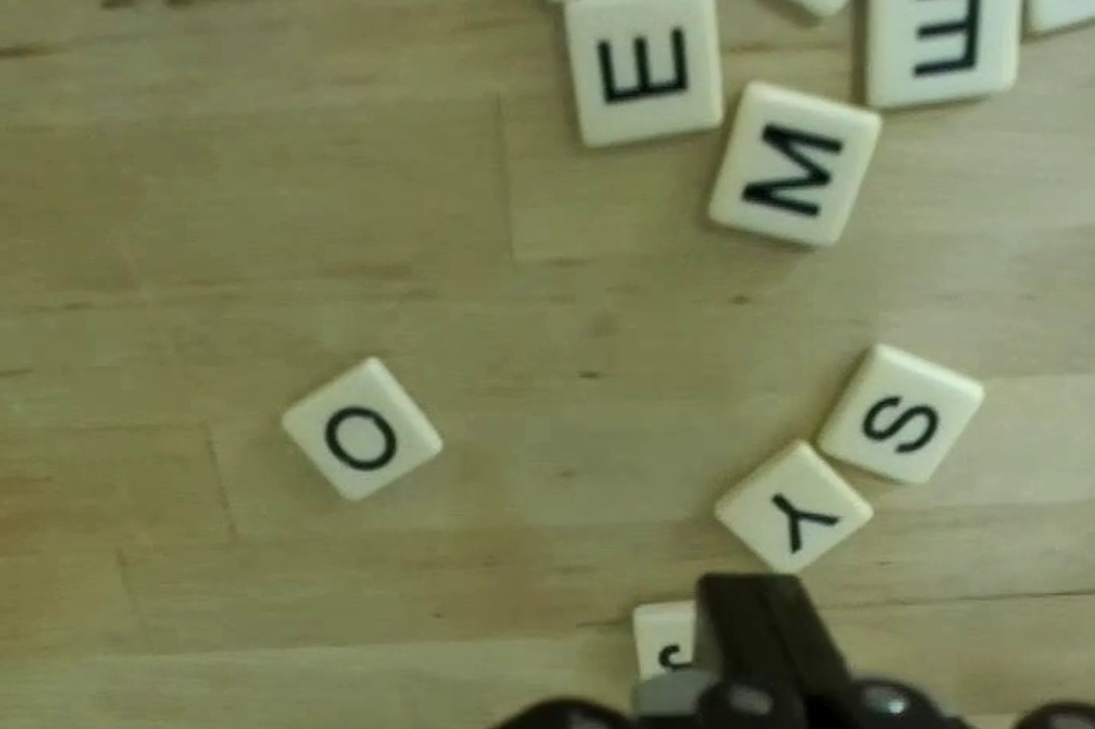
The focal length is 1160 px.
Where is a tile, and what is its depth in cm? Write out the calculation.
Location: (360, 429)
Opposite edges: (326, 384), (397, 479)
Size in pixels = √((397 - 326)² + (479 - 384)²) = 119 px
True size ≈ 1.9 cm
Depth = focal length × true size / size in pixels = 1160 × 1.9 / 119 = 18.5 cm
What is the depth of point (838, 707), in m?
0.127
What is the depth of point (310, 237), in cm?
16.8
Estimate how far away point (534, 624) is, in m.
0.207
